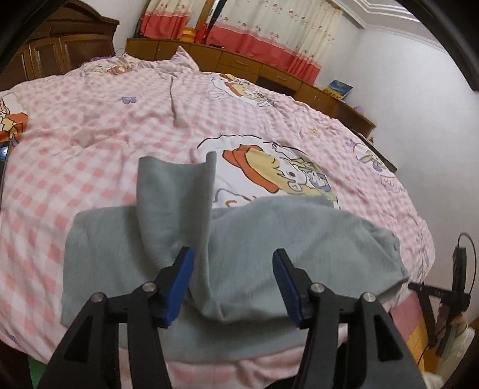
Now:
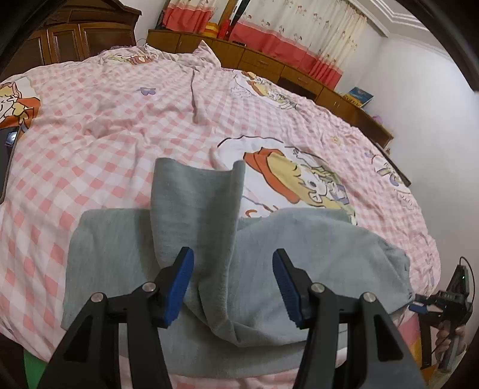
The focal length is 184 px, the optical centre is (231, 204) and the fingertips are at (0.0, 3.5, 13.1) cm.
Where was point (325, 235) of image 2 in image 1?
[305, 219]
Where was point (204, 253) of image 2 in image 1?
[187, 237]
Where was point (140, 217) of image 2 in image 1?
[128, 213]
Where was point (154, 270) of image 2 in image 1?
[144, 259]
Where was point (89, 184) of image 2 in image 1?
[80, 189]
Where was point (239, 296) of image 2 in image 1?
[224, 278]
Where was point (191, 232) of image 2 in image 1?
[174, 219]
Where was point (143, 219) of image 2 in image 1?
[131, 214]
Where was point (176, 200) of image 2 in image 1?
[158, 191]
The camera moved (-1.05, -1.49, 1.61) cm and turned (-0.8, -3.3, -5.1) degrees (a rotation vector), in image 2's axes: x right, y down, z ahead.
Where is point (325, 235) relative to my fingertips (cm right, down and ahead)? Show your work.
Same point in image 1: (305, 219)
Lens distortion: too large to triangulate
Estimated depth ≈ 23.2 cm
Right of the camera ≈ 13.1 cm
Down from the camera ≈ 4.4 cm
Offset = (right, down, depth) − fingertips = (13.1, 4.4, 23.2) − (0.0, 3.5, 13.1) = (13.1, 0.9, 10.1) cm
If I closed now, would that point be between the fingertips? no
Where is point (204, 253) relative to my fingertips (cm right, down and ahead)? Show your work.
Same point in image 1: (187, 237)
Lens distortion: small
With the camera's turn undone = (187, 237) rotated by (0.8, 3.3, 5.1) degrees = (196, 230)
Disparity in y = 230 − 253 = -23 px
Pixels from centre = 230 − 204 = 26 px
Depth = (focal length × move down − pixels from centre × move ahead) / disparity = (184 × (-1.49) − 26 × 1.61) / (-23) = (-274.16 − 41.86) / (-23) = -316.02 / (-23) = 13.7 cm
Right of the camera ≈ -2.1 cm
Down from the camera ≈ 3.8 cm
Offset = (right, down, depth) − fingertips = (-2.1, 3.8, 13.7) − (0.0, 3.5, 13.1) = (-2.1, 0.3, 0.6) cm
If I closed now, would that point be between the fingertips? maybe
